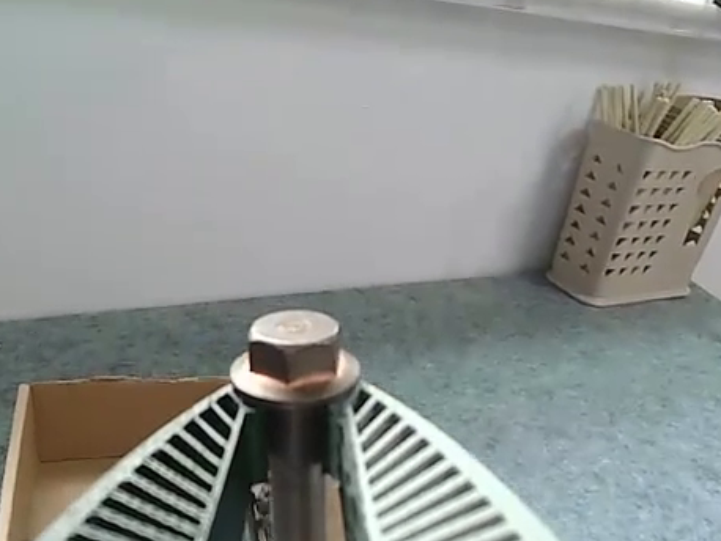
Question: What's the front-to-back distance from the bolt at 295,353 to the spot at pixel 394,175, relative to the camera?
Answer: Roughly 47.2cm.

Question: Where along the depth axis is the spot at pixel 211,326, counting from the camera?
Answer: Roughly 51.3cm.

Question: how far is it the bolt at 295,353 to the spot at pixel 211,326
Answer: Roughly 41.8cm.

Question: As seen in the photo, which lies farther from the camera: the spot at pixel 10,43 or the spot at pixel 619,66?
Answer: The spot at pixel 619,66.

Question: Guess how far the spot at pixel 68,8 is from the lens.
Answer: Roughly 40.6cm.

Question: camera to the spot at pixel 339,2 distance pls
Answer: Roughly 48.7cm.

Question: Quick one: depth of the spot at pixel 181,200?
Answer: Roughly 49.8cm.

Question: Based on this photo, what's the distance between the spot at pixel 181,200 and the spot at pixel 394,175?
Answer: Roughly 17.7cm.

